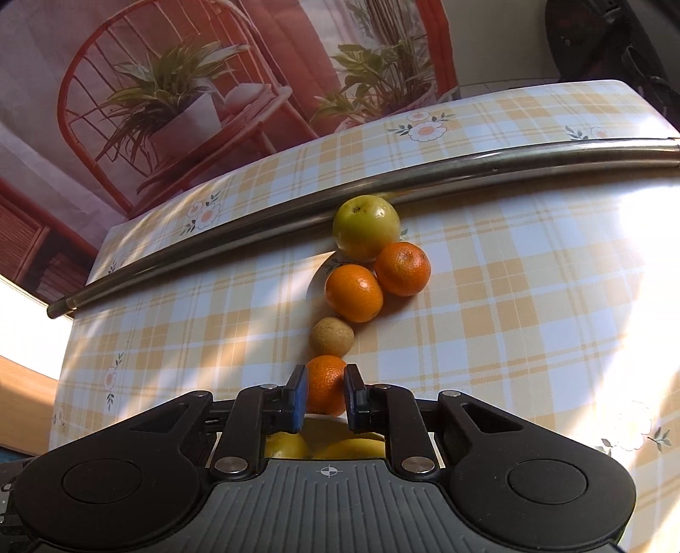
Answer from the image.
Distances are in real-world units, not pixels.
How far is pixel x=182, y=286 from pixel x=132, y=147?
37.6 cm
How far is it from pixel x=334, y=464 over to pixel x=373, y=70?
79.2 cm
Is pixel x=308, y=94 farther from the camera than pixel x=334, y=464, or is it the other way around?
pixel x=308, y=94
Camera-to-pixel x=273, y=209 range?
26.2 cm
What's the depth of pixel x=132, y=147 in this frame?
46.8 cm
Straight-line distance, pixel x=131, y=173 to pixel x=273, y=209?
44.6 cm
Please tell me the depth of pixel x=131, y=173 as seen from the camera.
50.4 cm
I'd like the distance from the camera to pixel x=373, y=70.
60.1 cm
